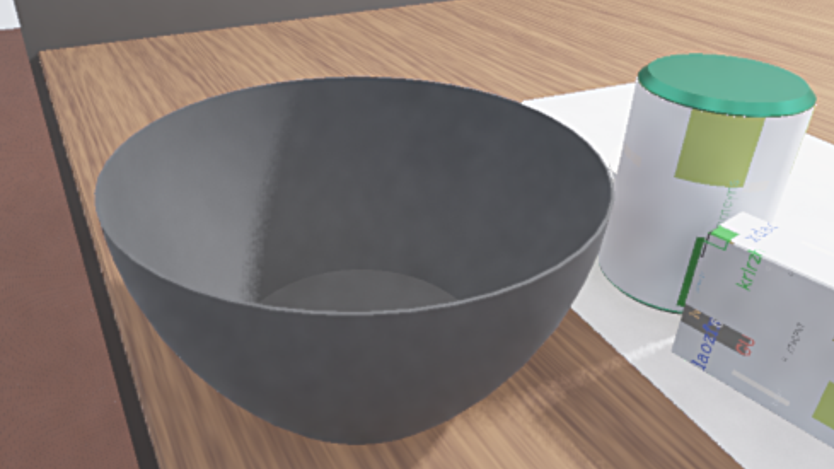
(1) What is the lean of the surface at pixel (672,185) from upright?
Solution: 0°
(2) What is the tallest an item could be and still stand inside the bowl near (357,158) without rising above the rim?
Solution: 0.09 m
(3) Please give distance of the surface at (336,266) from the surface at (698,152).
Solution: 0.18 m
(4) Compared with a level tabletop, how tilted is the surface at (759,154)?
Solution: 90°
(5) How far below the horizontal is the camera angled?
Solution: 32°
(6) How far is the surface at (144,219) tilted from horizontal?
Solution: 74°
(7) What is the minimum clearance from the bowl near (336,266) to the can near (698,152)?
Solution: 0.04 m
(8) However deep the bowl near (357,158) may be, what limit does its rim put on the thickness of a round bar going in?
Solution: 0.19 m
